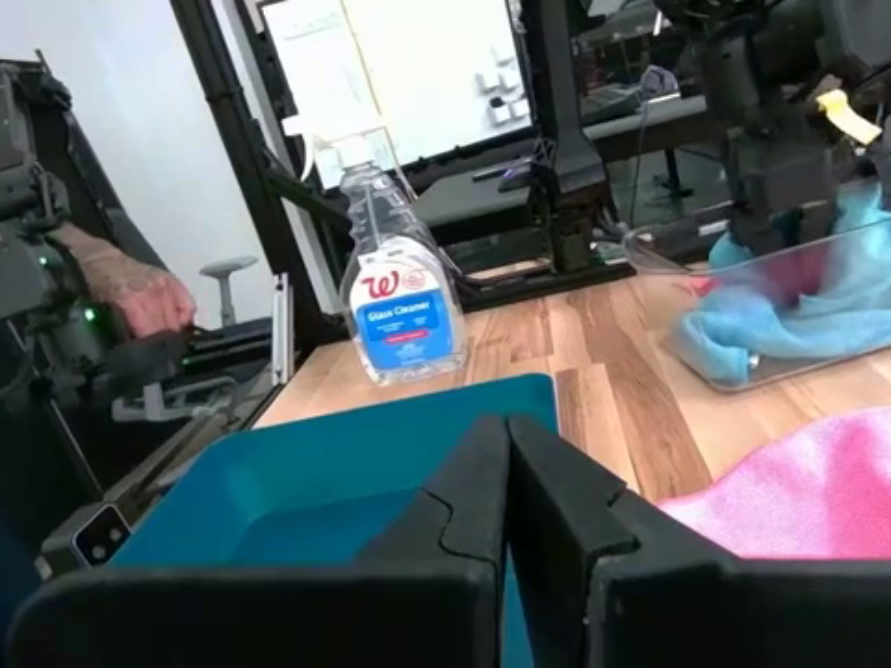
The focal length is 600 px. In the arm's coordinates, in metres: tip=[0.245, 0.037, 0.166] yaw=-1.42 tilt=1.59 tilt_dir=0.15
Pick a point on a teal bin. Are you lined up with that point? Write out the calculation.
Teal bin: at (296, 488)
Spot straight below the gripper: below the image
Gap right in the image: about -0.177 m
Gap up in the image: about 0.292 m
Image right, in the arm's axes = (cos(yaw), sin(yaw)) = (cos(-1.42), sin(-1.42)) = (0.150, -0.989)
Image up, in the arm's axes = (-sin(yaw), cos(yaw)) = (0.989, 0.150)
Move = gap right * image right + gap up * image up = -0.177 * (0.150, -0.989) + 0.292 * (0.989, 0.150) = (0.262, 0.219) m
New position = tip + move = (0.245, 0.037) + (0.262, 0.219) = (0.507, 0.256) m
Length of the move = sqrt(0.262^2 + 0.219^2) = 0.341 m
Lined up (within 0.02 m)? 0.341 >= 0.02, so no
